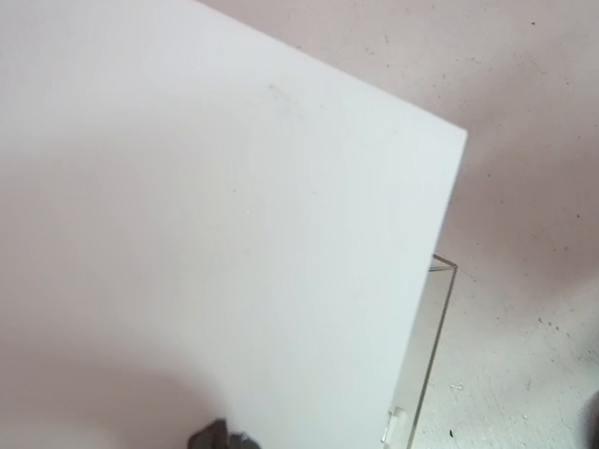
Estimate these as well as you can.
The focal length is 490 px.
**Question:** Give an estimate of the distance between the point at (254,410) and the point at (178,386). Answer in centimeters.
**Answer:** From the point at (254,410) to the point at (178,386) it is 1.6 cm.

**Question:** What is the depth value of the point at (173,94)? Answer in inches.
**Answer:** In camera coordinates, the point at (173,94) has a depth of 4.2 in.

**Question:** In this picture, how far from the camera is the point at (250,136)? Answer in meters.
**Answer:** From where the picture was taken, the point at (250,136) is about 0.111 m away.

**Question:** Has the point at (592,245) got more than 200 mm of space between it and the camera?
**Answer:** Yes.

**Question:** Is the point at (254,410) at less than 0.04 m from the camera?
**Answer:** No.

